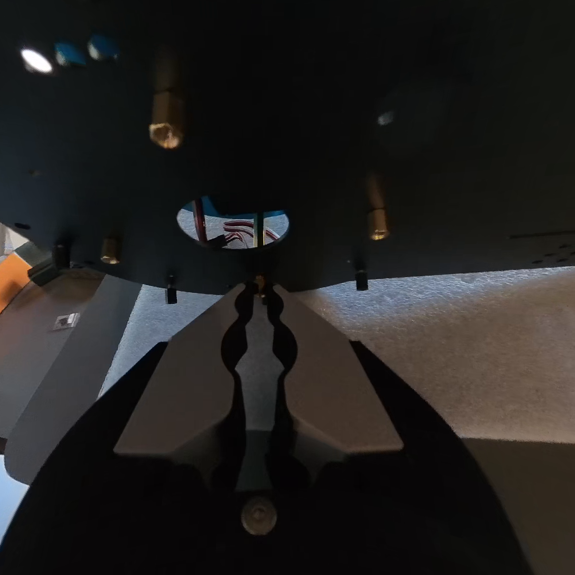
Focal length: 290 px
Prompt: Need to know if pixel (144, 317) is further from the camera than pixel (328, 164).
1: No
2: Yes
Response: 2: Yes

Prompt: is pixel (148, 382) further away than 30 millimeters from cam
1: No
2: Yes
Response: 2: Yes

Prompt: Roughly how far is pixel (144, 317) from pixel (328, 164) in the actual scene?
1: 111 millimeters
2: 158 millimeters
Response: 2: 158 millimeters

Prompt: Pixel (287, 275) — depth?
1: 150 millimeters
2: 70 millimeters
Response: 1: 150 millimeters

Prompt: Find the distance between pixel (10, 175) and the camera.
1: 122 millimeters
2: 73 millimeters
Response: 2: 73 millimeters

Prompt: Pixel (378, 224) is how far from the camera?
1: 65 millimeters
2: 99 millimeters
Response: 2: 99 millimeters

